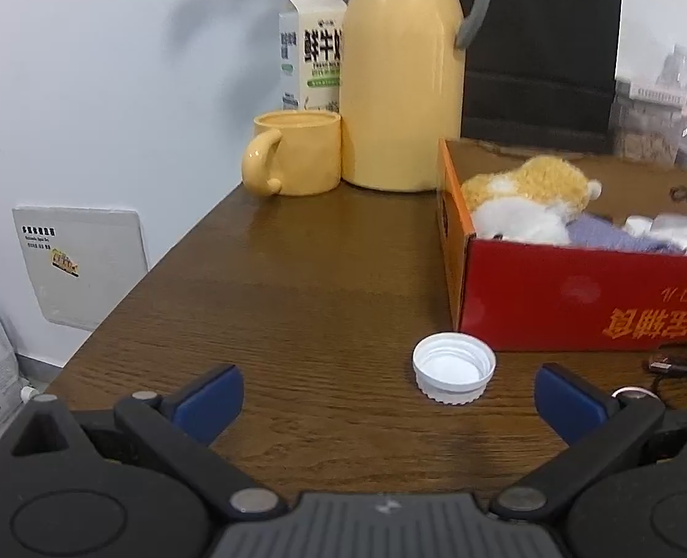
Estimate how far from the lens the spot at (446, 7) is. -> about 39.8 cm
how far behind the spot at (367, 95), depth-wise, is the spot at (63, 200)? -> about 44.2 cm
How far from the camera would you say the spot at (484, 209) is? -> about 28.0 cm
